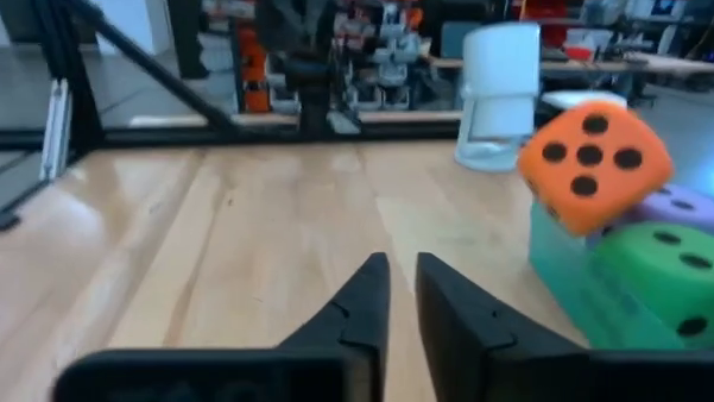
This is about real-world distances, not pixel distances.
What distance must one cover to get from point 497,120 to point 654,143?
0.955 feet

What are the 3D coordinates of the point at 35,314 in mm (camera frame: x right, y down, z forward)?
(-252, 89, 302)

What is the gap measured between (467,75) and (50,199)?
56.3 centimetres

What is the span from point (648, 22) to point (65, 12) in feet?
15.396

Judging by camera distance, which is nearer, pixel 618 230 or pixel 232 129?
pixel 618 230

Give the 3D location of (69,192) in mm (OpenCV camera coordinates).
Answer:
(-359, -11, 480)

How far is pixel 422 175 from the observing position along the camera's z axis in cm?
55.2

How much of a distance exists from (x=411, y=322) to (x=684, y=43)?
190.29 inches

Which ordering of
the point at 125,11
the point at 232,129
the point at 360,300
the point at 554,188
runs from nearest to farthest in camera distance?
the point at 360,300
the point at 554,188
the point at 232,129
the point at 125,11

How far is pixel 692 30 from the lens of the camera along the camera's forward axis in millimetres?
3562

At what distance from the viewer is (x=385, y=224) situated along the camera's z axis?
0.434 meters

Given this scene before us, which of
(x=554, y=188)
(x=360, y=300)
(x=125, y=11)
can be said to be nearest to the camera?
(x=360, y=300)

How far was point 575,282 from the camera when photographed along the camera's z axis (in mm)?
304

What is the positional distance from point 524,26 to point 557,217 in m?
0.327

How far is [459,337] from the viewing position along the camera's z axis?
69 mm

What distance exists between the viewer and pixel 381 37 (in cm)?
194.8

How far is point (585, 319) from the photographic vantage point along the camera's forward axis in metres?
0.293

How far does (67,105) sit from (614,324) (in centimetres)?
69.1

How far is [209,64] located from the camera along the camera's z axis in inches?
91.45

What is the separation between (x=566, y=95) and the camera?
1945 mm

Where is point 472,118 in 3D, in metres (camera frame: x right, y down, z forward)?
(0.166, -0.119, 0.552)

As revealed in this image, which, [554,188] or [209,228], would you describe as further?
[209,228]

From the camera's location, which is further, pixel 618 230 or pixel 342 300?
pixel 618 230
